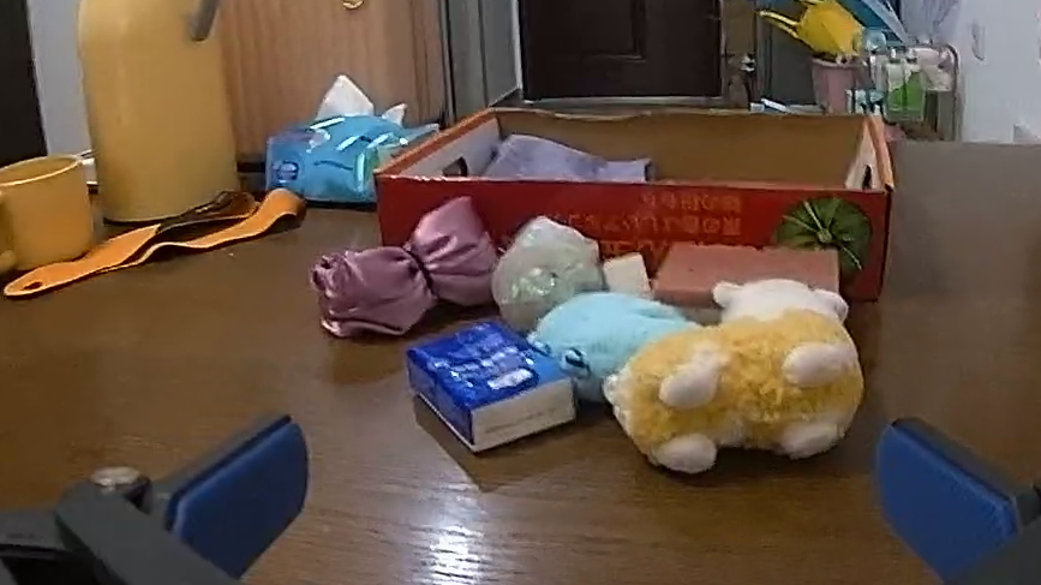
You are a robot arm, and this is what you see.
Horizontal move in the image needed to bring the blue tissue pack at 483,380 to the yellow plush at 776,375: right.
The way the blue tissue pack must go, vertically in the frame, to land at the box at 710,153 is up.
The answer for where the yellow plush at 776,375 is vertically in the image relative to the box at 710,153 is down.
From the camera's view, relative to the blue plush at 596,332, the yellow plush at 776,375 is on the right.
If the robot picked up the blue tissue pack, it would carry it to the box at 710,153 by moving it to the right in the frame.
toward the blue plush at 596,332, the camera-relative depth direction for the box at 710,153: closer
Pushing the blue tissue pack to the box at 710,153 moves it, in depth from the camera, farther
